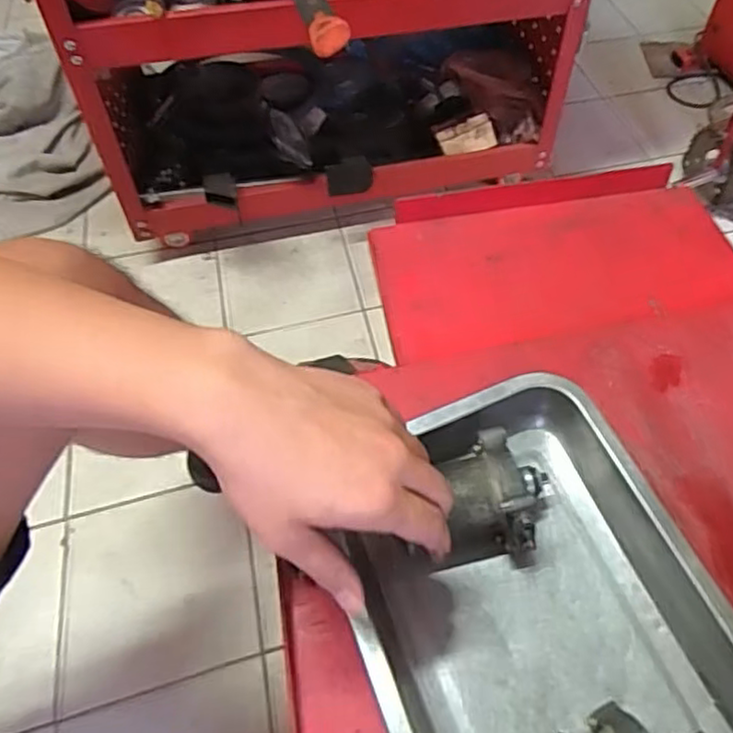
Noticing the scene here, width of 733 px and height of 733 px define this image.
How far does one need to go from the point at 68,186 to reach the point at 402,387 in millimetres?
831

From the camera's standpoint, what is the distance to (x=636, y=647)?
1.489ft

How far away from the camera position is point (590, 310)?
58.4cm

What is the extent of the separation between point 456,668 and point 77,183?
98.0 centimetres

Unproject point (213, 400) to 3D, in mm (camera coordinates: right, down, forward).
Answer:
(-70, 12, 330)

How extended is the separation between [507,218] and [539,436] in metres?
0.25

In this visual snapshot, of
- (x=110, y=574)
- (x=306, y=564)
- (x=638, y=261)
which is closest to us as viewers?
(x=306, y=564)

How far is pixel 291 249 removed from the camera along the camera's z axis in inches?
41.50

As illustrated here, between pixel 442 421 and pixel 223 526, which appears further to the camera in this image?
pixel 223 526

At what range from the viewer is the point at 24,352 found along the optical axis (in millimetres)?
331

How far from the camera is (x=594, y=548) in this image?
48.1 cm

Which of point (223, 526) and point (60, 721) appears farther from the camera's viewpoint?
point (223, 526)

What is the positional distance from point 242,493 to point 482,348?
0.29 meters

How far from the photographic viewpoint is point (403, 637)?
18.29 inches

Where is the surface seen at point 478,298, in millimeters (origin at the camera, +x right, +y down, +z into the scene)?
(104, -65, 600)

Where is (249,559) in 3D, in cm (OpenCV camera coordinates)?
(-12.7, 20.6, 82.9)

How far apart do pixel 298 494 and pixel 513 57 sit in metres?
0.90

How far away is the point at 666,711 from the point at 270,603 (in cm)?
46.6

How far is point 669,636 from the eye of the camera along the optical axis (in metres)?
0.45

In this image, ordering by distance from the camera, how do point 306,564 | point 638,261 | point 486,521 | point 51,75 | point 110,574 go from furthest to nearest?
point 51,75 → point 110,574 → point 638,261 → point 486,521 → point 306,564

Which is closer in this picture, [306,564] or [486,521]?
[306,564]

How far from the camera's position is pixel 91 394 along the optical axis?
1.090 ft

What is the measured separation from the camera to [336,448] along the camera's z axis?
1.108 ft
